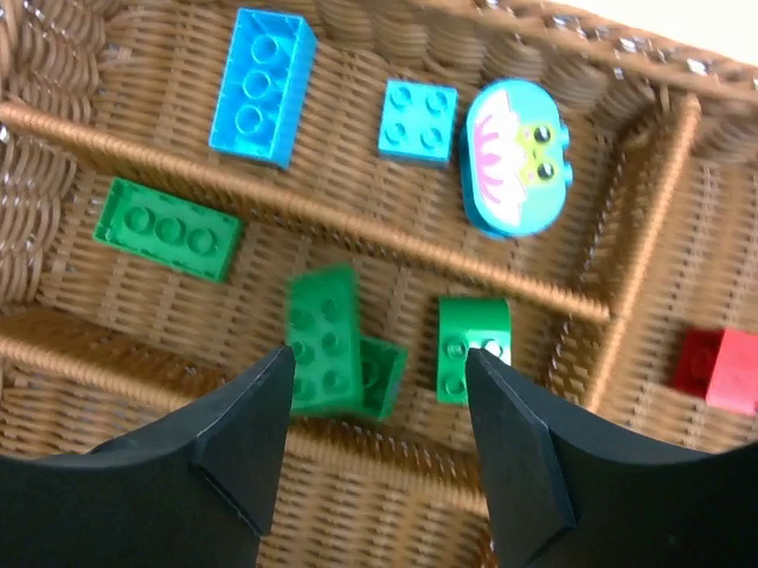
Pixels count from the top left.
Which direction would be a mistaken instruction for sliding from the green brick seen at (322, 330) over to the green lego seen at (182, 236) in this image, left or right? right
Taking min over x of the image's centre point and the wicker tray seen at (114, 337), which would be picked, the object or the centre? the object
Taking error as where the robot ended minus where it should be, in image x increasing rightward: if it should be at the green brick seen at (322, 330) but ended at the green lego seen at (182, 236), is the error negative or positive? negative
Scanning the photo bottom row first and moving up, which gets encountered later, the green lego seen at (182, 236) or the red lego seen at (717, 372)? the green lego
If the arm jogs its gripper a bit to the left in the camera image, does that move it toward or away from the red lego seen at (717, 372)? away from
